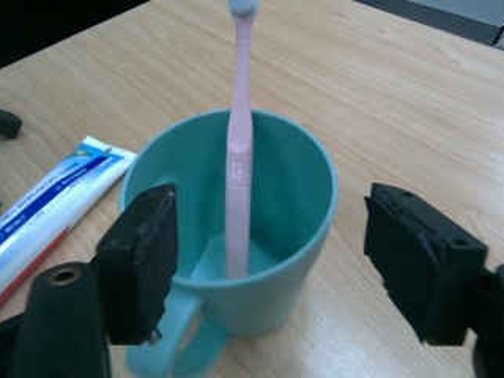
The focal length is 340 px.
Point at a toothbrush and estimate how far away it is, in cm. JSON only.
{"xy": [233, 211], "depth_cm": 16.6}
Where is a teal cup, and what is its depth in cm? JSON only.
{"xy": [219, 309], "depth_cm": 13.3}
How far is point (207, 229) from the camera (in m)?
0.22
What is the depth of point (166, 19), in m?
0.43
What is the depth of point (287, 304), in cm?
15.9
